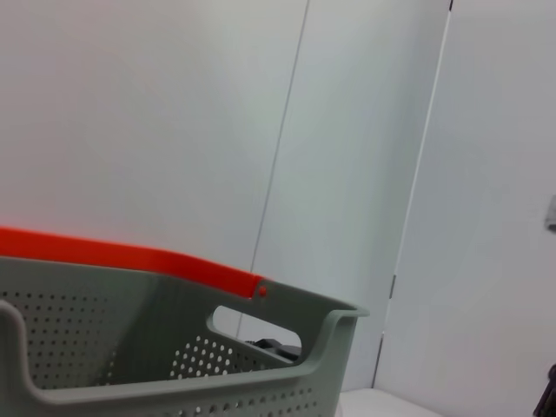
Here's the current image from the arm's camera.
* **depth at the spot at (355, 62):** 78.9 cm
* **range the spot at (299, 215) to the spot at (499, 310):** 39.3 cm
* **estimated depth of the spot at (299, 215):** 73.5 cm
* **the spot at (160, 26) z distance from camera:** 52.3 cm
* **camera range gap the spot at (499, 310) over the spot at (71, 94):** 40.5 cm
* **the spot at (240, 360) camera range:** 48.4 cm
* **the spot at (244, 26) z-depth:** 60.9 cm
